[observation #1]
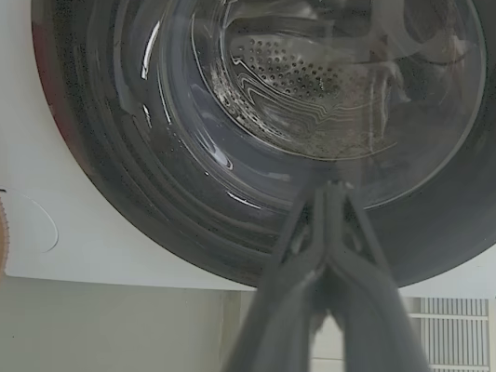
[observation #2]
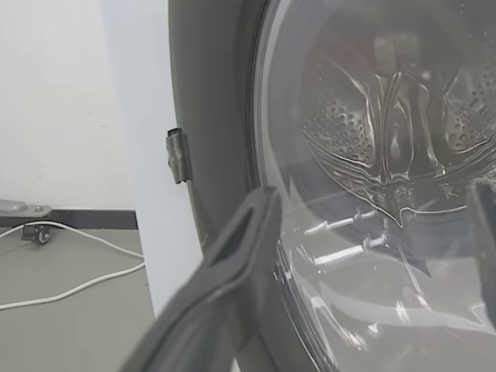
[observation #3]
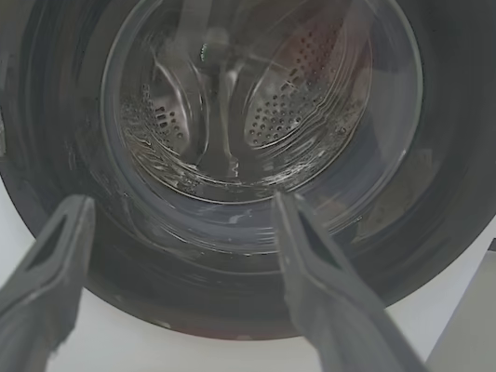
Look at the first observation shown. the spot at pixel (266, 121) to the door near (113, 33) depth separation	11 centimeters
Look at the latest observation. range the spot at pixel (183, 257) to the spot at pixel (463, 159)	29 centimeters
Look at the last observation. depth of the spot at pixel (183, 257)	48 centimeters
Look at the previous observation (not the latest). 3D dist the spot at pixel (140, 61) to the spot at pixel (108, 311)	65 centimeters
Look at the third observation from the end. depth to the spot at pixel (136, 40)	43 centimeters
